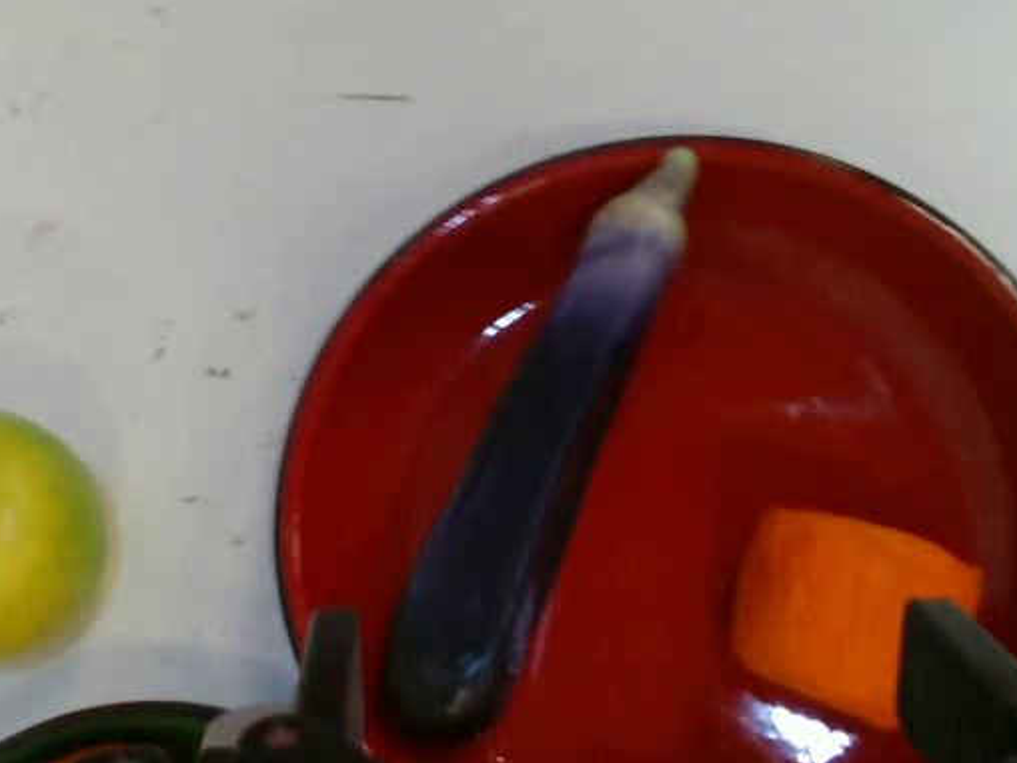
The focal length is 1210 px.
the long purple eggplant seen at (x=531, y=477) length estimate = 19 cm
breadth of the long purple eggplant seen at (x=531, y=477) = 4 cm
the orange block seen at (x=851, y=611) / the long purple eggplant seen at (x=531, y=477) distance = 10 cm
estimated depth of the long purple eggplant seen at (x=531, y=477) = 37 cm
